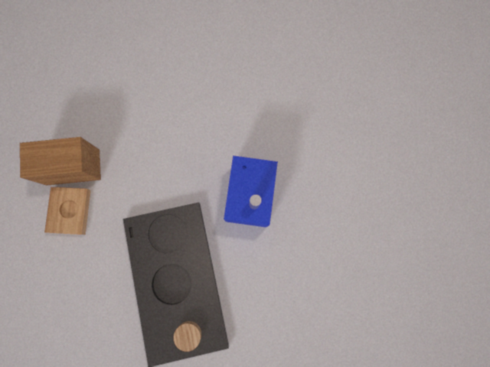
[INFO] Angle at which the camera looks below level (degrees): 81 deg
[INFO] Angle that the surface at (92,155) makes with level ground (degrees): 90 deg
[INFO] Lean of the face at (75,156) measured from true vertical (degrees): 90 deg
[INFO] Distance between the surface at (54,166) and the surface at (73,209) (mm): 73 millimeters
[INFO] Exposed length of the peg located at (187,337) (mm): 15 millimeters
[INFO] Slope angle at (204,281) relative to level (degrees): 0 deg
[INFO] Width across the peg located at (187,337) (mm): 32 millimeters
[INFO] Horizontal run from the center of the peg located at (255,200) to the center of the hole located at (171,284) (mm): 142 millimeters
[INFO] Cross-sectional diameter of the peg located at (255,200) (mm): 12 millimeters
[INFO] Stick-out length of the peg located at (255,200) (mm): 40 millimeters
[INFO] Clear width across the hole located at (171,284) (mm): 51 millimeters
